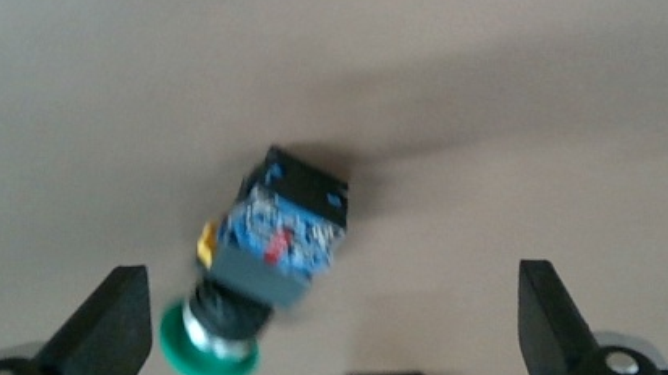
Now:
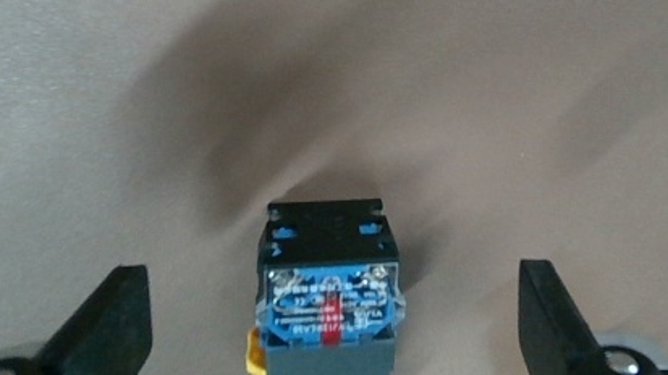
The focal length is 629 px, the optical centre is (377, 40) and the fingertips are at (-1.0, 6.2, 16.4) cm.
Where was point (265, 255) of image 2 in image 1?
[258, 176]
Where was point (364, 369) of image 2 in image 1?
[280, 291]
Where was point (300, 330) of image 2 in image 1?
[254, 241]
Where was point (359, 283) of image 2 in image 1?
[311, 232]
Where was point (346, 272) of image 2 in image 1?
[307, 219]
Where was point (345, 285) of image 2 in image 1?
[301, 228]
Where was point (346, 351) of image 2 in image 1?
[276, 274]
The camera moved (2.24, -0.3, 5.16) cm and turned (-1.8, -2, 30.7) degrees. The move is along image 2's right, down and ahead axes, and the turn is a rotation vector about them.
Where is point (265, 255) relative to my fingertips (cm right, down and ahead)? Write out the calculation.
In image 1: (258, 176)
Lens distortion: small
With the camera's turn undone = (258, 176) rotated by (1.8, 2, -30.7) degrees = (360, 191)
Disparity in x = 360 - 265 = 95 px
Pixels from centre = 360 - 377 = -17 px
Depth = (focal length * move right - pixels from centre * move ahead) / disparity = (629 * 2.24 - (-17) * 5.16) / 95 = (1408.96 - (-87.72)) / 95 = 1496.68 / 95 = 15.8 cm
Right of the camera = (x - centre x) * depth / focal length = (265 - 377) * 15.8 / 629 = -2.8 cm
Down from the camera = (y - centre y) * depth / focal length = (255 - 40) * 15.8 / 629 = 5.4 cm
From the fingertips = (right, down, depth) - fingertips = (-2.8, 5.4, 15.8) - (-1.0, 6.2, 16.4) = (-1.8, -0.8, -0.6) cm
Between the fingers? yes
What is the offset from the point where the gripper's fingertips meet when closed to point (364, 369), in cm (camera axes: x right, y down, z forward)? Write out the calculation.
In image 1: (280, 291)
Lens distortion: small
With the camera's turn undone = (280, 291) rotated by (1.8, 2, -30.7) degrees = (437, 277)
Disparity in y = 277 - 369 = -92 px
Pixels from centre = 277 - 40 = 237 px
Depth = (focal length * move down - pixels from centre * move ahead) / disparity = (629 * (-0.3) - 237 * 5.16) / (-92) = (-188.7 - 1222.92) / (-92) = -1411.62 / (-92) = 15.3 cm
Right of the camera = (x - centre x) * depth / focal length = (364 - 377) * 15.3 / 629 = -0.3 cm
Down from the camera = (y - centre y) * depth / focal length = (369 - 40) * 15.3 / 629 = 8.0 cm
From the fingertips = (right, down, depth) - fingertips = (-0.3, 8.0, 15.3) - (-1.0, 6.2, 16.4) = (0.7, 1.8, -1.1) cm
Between the fingers? maybe
